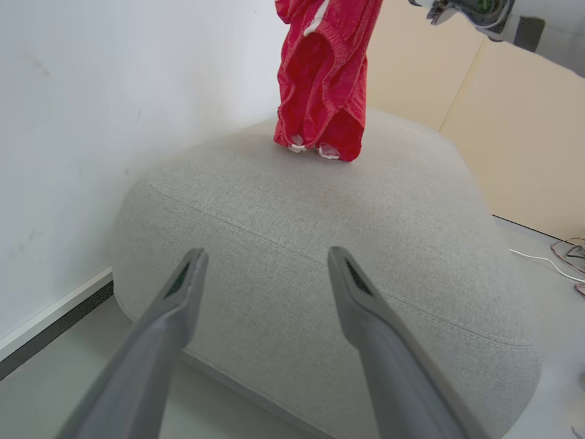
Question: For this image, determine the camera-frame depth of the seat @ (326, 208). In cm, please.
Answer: around 37.8 centimetres

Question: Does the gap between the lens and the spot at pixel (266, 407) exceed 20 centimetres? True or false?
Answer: true

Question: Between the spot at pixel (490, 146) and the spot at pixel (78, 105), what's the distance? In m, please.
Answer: around 1.589 metres

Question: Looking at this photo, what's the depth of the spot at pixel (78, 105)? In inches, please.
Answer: around 14.8 inches

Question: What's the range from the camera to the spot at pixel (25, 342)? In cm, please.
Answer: around 40.4 centimetres

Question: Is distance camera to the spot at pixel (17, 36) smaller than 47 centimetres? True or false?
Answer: true

